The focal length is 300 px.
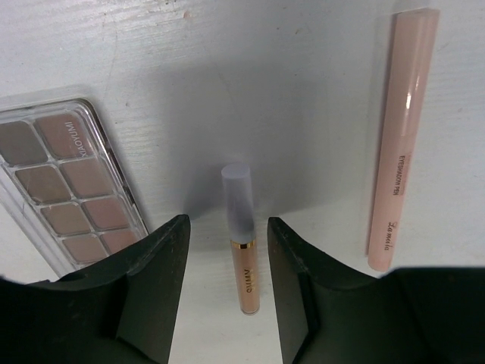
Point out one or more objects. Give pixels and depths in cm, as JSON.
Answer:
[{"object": "small lavender-capped tube", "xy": [244, 243], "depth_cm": 14.9}]

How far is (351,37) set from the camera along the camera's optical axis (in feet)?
0.350

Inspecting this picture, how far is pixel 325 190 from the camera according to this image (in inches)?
5.76

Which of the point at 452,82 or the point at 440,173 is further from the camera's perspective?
the point at 440,173

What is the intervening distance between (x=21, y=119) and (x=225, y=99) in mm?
79

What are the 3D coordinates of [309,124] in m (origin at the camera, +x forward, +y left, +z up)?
(0.126, -0.030, 0.027)

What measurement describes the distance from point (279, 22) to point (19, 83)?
99 millimetres

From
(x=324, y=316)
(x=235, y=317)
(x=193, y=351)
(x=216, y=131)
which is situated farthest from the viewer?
(x=193, y=351)

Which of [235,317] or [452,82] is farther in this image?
[235,317]

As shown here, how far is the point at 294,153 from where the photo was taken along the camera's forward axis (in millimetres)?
133

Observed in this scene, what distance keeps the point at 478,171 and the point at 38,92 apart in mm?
200

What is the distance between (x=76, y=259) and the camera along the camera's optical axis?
6.38 inches

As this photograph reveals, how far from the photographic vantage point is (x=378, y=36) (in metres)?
0.107

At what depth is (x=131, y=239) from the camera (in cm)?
15.2

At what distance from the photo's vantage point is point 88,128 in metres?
0.118

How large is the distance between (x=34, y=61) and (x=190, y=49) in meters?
0.057

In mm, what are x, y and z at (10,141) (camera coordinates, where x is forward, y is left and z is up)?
(118, 92, 18)

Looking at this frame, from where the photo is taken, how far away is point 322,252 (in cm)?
9.5
